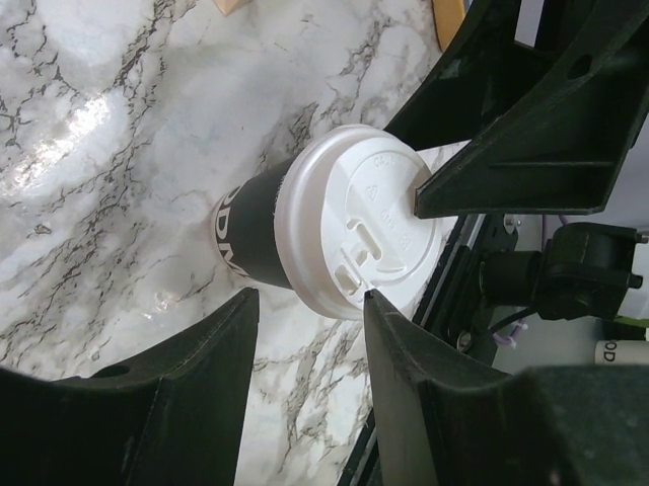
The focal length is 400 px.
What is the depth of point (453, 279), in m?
0.429
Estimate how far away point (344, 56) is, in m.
0.339
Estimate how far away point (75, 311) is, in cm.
20.3
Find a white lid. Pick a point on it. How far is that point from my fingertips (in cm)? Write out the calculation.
Where the fingertips would meet: pixel (310, 298), depth ≈ 14.9 cm
White lid: pixel (350, 237), depth ≈ 16.8 cm
Ahead = object depth − fingertip depth = 16.8 − 14.9 = 1.9 cm
Right of the fingertips ≈ 1.6 cm
Down from the fingertips ≈ -2.3 cm
Straight-line distance = √(ahead² + right² + down²) = √(1.9² + 1.6² + (-2.3)²) = 3.4 cm
